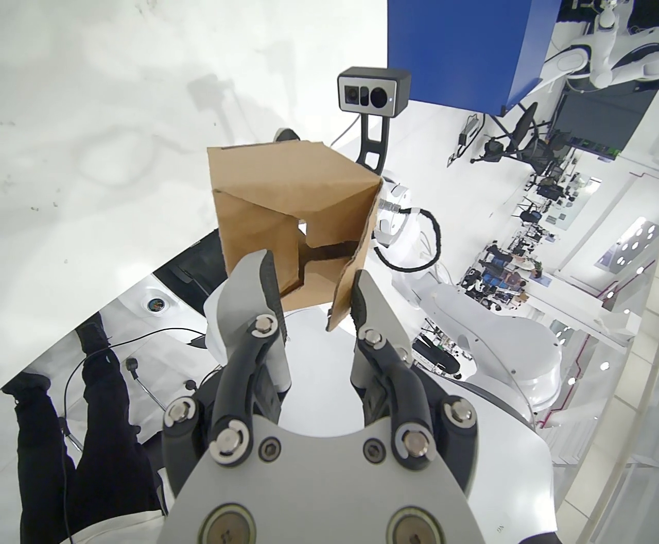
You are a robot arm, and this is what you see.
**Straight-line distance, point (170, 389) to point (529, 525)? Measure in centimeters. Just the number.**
176.9

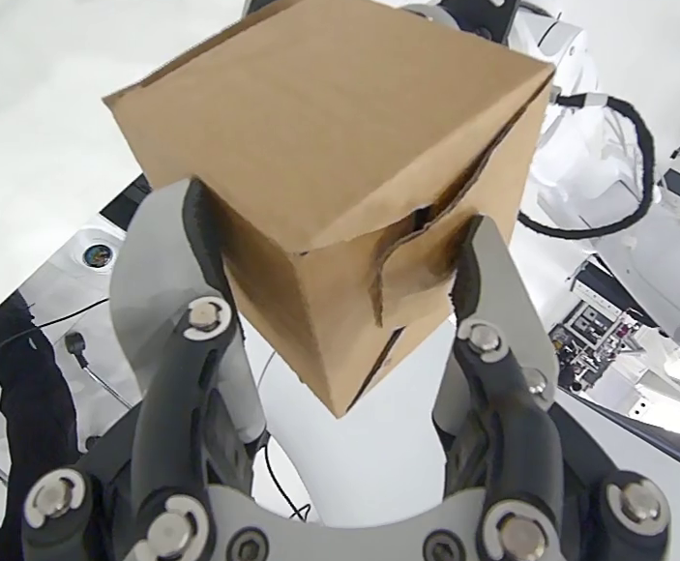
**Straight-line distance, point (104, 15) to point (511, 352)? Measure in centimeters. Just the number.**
35.1

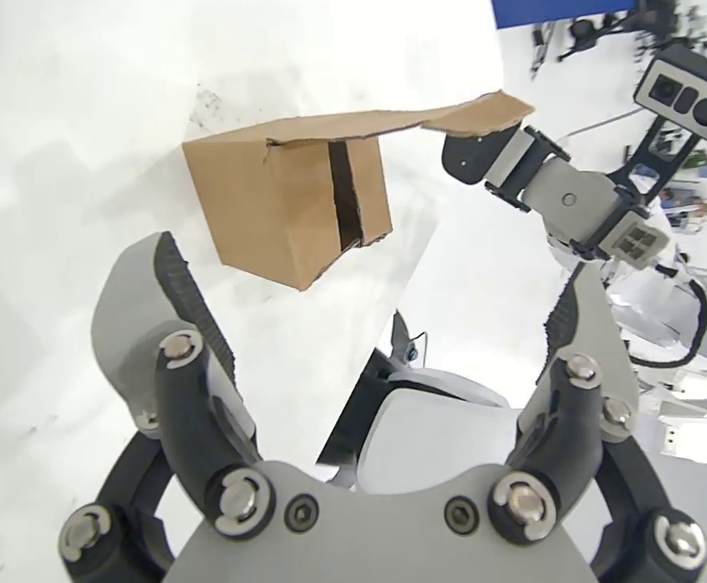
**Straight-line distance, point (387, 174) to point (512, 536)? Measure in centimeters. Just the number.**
34.3

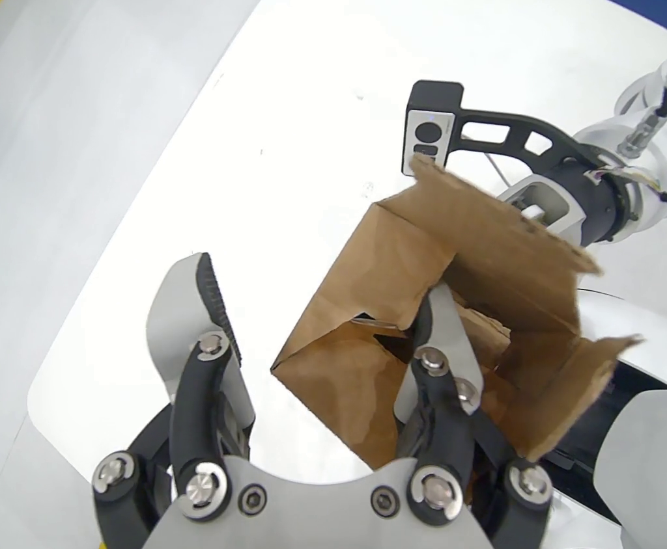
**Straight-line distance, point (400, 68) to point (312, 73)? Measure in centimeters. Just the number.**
12.6

